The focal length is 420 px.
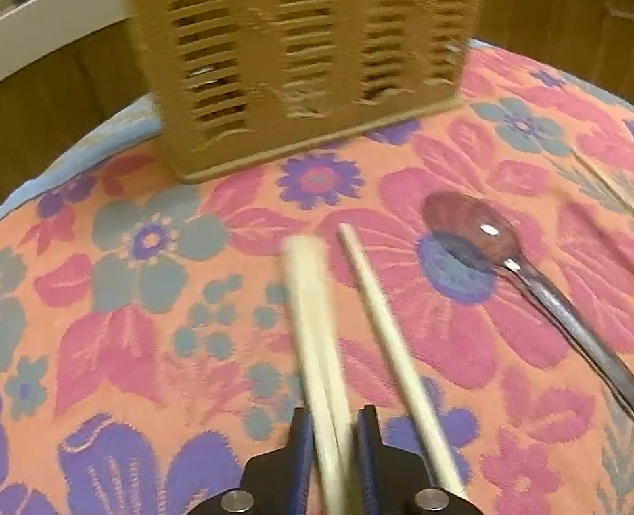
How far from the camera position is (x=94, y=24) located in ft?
0.84

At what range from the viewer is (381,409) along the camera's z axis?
12.8 centimetres

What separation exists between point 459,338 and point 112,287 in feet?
0.47

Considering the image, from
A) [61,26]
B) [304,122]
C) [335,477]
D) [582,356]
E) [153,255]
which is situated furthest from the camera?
[61,26]

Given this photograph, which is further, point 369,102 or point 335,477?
point 369,102

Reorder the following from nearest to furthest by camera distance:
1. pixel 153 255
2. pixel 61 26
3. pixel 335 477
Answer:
pixel 335 477
pixel 153 255
pixel 61 26

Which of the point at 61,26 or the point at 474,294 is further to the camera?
the point at 61,26

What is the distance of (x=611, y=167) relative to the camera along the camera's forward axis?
0.21 m

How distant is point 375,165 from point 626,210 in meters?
0.14

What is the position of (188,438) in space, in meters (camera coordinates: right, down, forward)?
(-0.044, 0.059, 0.124)

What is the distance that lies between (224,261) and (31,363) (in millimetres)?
97

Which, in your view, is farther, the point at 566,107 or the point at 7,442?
the point at 566,107

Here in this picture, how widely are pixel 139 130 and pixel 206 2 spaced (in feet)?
0.42

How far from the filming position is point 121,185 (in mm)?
211

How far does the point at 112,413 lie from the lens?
0.426 ft

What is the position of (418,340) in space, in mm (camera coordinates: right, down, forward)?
(36, 29, 143)

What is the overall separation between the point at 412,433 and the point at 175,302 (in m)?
0.10

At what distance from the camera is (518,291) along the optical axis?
15.4 centimetres

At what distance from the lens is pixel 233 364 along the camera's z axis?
0.14 meters

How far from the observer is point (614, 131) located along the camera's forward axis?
239 millimetres

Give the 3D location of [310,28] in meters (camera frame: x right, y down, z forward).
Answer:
(-0.004, -0.105, 0.169)

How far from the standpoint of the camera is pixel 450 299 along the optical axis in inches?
6.04

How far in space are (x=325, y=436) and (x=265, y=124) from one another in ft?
0.48
